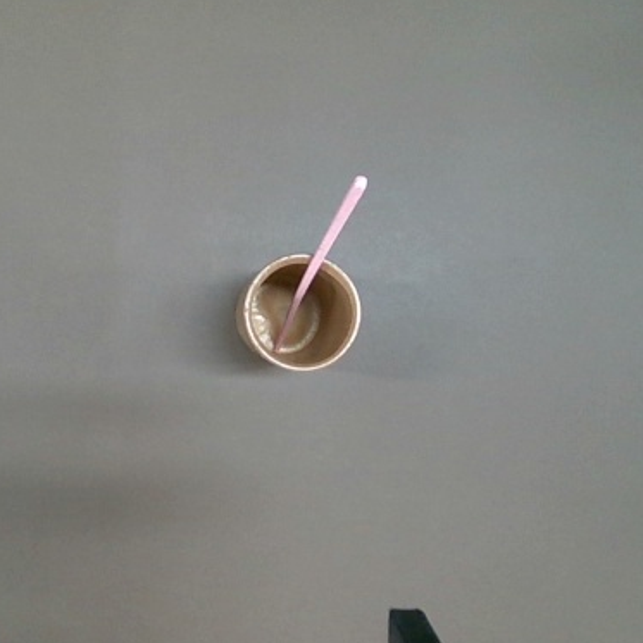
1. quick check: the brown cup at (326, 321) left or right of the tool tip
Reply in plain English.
The side of the gripper that the brown cup at (326, 321) is on is the right.
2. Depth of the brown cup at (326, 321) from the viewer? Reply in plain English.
The depth at the brown cup at (326, 321) is 21.6 in.
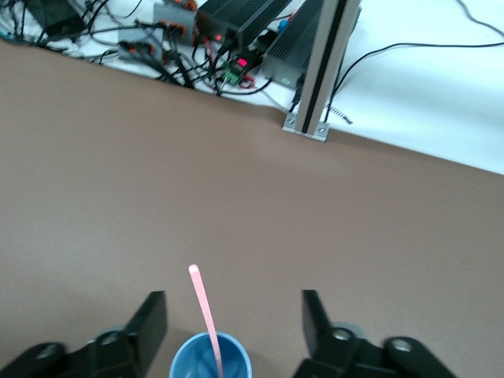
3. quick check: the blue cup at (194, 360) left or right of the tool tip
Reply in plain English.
The side of the gripper that the blue cup at (194, 360) is on is the left.
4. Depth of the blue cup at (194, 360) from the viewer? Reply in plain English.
The depth at the blue cup at (194, 360) is 13.1 in.
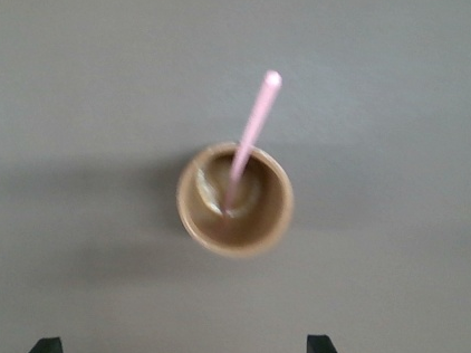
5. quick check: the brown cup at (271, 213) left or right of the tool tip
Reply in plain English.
The side of the gripper that the brown cup at (271, 213) is on is the right.
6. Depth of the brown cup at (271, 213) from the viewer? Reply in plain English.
The depth at the brown cup at (271, 213) is 13.9 in.
